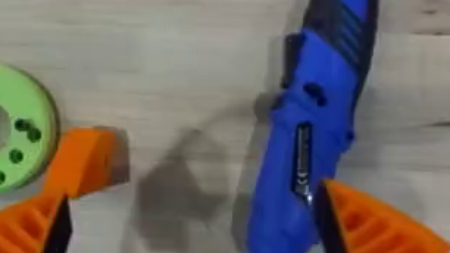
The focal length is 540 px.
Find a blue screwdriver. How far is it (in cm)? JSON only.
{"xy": [328, 52], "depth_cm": 32.8}
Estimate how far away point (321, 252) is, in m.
0.37
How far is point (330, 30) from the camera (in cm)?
32.8
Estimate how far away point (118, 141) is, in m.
0.38
